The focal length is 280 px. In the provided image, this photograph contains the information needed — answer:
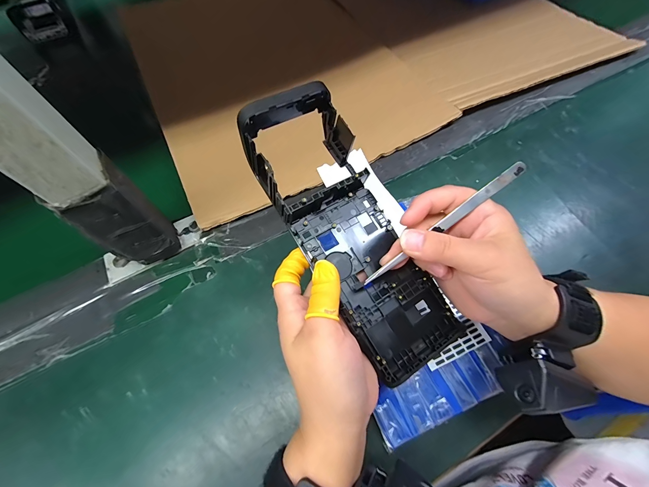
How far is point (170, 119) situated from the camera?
2.808 ft

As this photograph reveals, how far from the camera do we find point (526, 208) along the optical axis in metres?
0.344

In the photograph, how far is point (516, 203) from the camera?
347mm

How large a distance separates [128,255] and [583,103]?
0.641 meters

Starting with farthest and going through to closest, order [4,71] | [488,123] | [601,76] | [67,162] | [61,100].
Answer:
[61,100]
[601,76]
[488,123]
[67,162]
[4,71]

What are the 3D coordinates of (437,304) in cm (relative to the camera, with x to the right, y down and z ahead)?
(8.8, 4.8, 21.8)

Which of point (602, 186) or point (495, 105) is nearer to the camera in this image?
point (602, 186)

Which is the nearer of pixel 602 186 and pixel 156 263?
pixel 156 263

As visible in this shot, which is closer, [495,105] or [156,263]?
[156,263]

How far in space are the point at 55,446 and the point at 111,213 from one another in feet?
0.675

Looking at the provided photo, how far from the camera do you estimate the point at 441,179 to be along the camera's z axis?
35.9cm

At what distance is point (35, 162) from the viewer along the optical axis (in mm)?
183

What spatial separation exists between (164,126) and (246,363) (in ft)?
2.777

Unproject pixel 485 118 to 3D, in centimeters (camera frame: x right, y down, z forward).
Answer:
(23.4, -18.2, 40.9)

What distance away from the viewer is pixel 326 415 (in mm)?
159

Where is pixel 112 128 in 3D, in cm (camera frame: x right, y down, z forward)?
(-53.2, -28.7, 70.6)

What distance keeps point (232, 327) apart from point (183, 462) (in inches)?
4.42

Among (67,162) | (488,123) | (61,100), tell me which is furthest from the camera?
(61,100)

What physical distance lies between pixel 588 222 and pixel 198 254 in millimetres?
455

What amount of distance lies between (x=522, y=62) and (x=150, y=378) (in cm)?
66.6

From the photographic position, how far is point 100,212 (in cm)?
22.6

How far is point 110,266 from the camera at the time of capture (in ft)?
1.039

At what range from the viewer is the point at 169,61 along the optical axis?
0.774 meters
